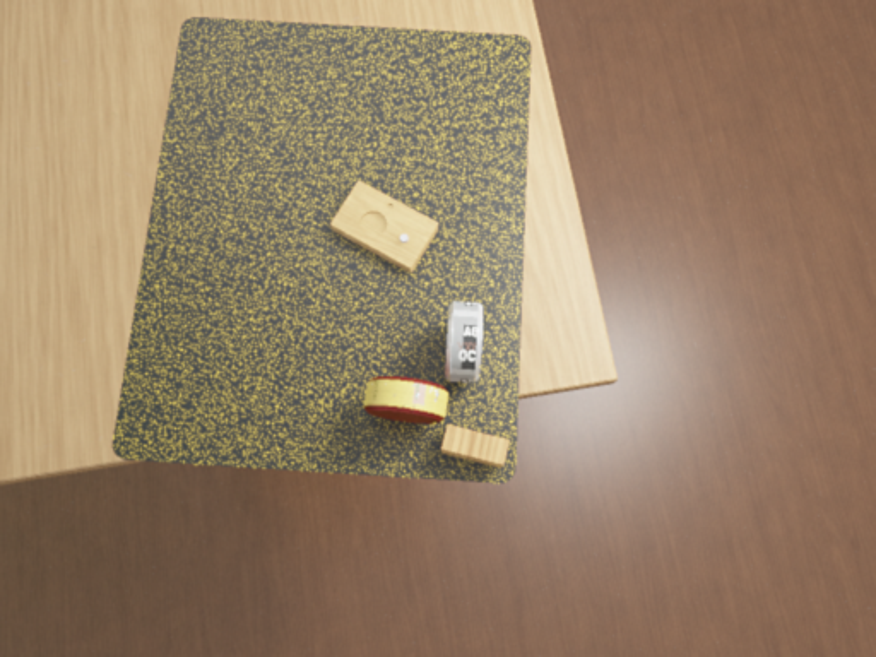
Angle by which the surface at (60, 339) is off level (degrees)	0
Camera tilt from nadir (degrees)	14
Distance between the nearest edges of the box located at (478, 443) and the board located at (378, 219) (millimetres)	183
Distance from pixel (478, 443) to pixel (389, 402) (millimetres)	107
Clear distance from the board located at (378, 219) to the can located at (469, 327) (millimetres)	70
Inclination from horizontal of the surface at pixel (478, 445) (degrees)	0
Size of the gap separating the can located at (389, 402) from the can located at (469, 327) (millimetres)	10
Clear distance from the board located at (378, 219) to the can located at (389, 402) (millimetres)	136
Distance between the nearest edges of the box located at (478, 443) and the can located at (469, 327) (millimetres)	46
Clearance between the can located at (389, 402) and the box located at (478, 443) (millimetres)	6
